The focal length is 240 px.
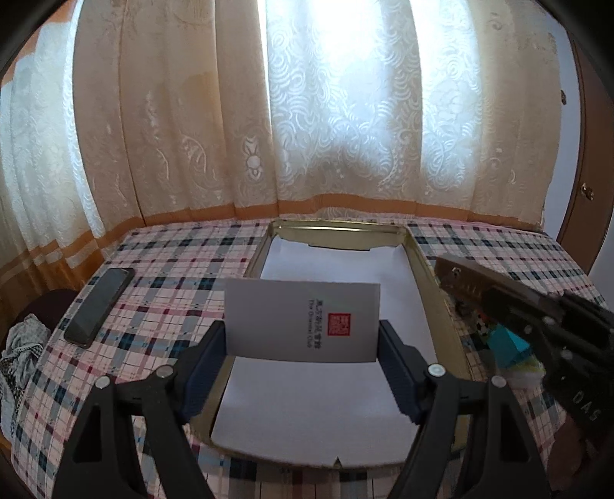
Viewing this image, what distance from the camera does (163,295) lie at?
27.9 centimetres

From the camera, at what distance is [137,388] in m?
0.061

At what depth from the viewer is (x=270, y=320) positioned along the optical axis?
108 millimetres

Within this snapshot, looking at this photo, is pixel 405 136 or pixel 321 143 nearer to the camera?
pixel 405 136

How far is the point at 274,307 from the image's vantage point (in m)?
0.108

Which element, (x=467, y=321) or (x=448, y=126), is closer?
(x=467, y=321)

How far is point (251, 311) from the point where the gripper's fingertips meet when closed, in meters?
0.034

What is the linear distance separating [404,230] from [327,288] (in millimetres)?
243

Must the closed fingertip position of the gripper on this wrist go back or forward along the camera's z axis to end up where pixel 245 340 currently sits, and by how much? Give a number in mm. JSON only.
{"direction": "back", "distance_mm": 23}

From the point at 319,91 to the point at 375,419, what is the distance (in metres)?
0.450

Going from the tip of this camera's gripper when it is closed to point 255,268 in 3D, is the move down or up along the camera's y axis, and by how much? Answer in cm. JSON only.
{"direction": "up", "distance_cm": 2.8}

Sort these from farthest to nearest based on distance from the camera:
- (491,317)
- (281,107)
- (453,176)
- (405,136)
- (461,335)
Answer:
(453,176), (405,136), (281,107), (461,335), (491,317)

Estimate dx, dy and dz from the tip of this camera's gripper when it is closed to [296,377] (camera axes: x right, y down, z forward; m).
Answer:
(-0.003, 0.065, 0.057)

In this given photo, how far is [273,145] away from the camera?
1.161ft

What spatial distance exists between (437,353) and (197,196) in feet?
1.533

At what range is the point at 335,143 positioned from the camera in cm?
38.7

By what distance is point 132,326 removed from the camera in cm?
23.2

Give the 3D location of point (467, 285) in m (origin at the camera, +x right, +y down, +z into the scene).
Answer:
(0.105, 0.014, 0.120)

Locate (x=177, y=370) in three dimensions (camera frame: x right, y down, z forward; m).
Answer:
(-0.045, 0.040, 0.071)

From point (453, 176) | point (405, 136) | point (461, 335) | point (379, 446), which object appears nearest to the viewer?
point (379, 446)

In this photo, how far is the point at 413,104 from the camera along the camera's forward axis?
11.36 inches

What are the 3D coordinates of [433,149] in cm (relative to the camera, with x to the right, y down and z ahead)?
(24.9, -21.0, 34.9)

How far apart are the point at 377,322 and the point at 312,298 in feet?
0.111

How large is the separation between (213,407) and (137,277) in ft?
0.859

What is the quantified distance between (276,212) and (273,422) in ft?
1.191

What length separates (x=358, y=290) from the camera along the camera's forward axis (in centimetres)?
10.8

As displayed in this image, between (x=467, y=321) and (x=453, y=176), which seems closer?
(x=467, y=321)
